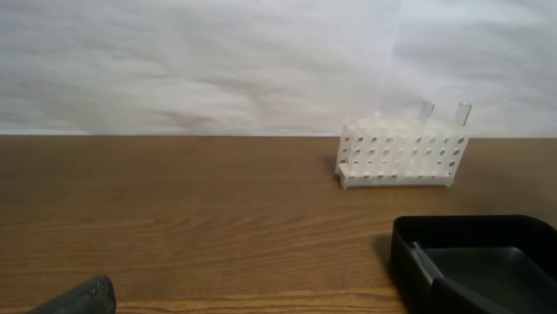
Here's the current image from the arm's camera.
The arm's lateral step to align the jaws with the black tray at x=503, y=255 is 26.2 centimetres to the right.
Along where the gripper points, the separation between its tips and the black tray at x=503, y=255 is 22.4 centimetres.
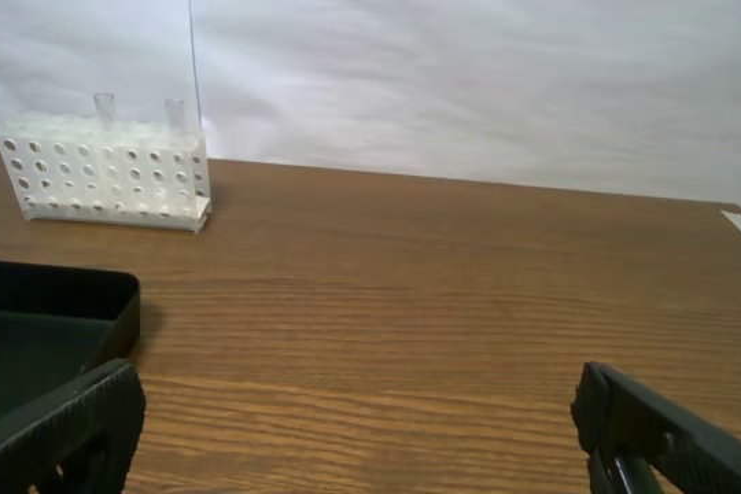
The arm's lateral step to align the jaws with the black tray at x=47, y=323 is 24.3 centimetres to the left.
Along where the gripper points, the separation between its tips and the black tray at x=47, y=323 is 16.2 centimetres.
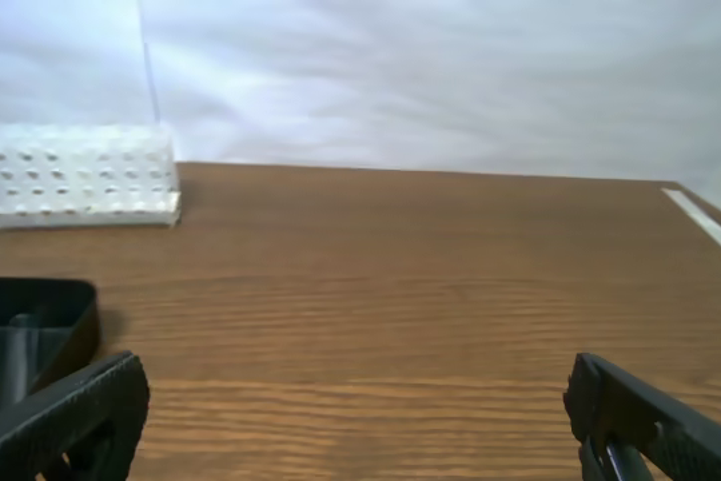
The arm's lateral step to align the jaws with the black tray at x=15, y=326 is 26.3 centimetres to the left.
Along where the gripper points, the separation between its tips and the black tray at x=15, y=326 is 14.7 centimetres.
